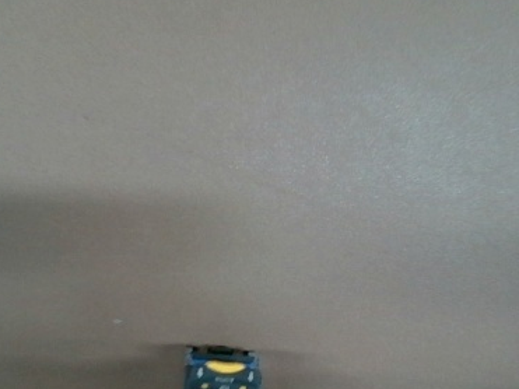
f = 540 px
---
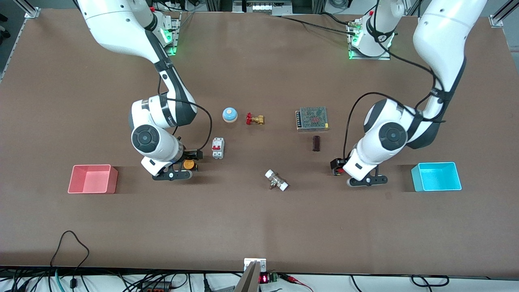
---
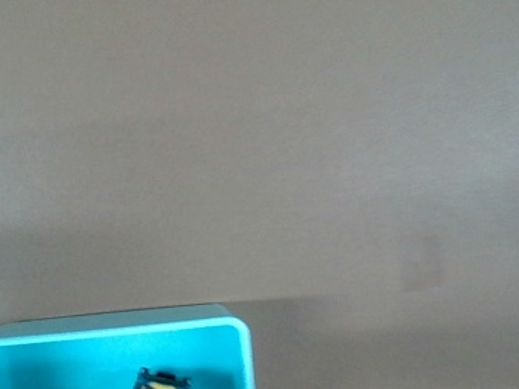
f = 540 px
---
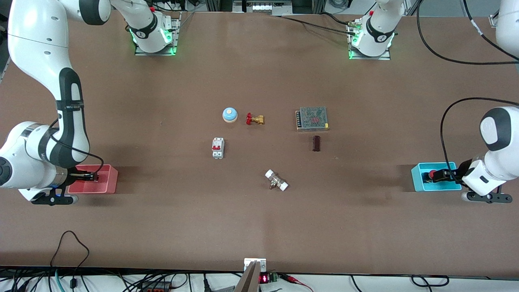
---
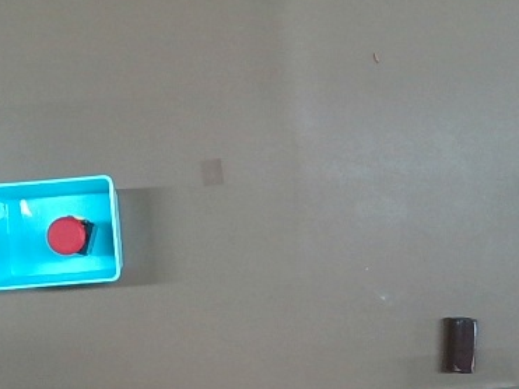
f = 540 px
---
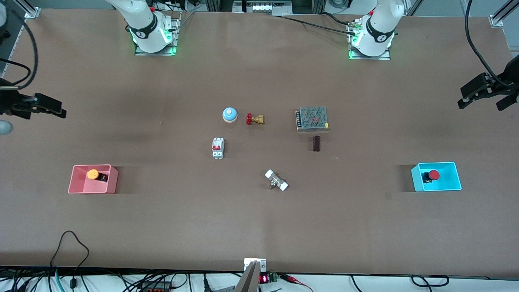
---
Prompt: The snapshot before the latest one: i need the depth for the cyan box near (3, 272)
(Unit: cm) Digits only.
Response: 56.4

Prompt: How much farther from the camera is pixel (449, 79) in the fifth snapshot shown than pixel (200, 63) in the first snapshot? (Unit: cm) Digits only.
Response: 44.5

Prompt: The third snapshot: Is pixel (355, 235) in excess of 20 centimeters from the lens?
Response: Yes

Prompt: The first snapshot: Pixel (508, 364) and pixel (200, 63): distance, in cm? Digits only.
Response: 18.5

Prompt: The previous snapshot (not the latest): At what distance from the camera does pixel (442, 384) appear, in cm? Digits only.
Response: 63.4

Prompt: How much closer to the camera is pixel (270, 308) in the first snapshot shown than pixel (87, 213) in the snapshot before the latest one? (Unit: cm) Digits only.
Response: 37.9

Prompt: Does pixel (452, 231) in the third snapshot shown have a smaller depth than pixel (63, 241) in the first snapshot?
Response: No

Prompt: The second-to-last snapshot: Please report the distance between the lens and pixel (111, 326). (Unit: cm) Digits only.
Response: 59.8

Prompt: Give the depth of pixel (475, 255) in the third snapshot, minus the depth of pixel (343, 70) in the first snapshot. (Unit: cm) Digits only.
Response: 8.5

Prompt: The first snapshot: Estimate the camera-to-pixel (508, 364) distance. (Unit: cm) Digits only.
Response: 24.1

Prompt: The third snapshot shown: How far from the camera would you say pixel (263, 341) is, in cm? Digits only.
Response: 30.2

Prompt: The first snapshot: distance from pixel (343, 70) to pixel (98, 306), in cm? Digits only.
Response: 13.9

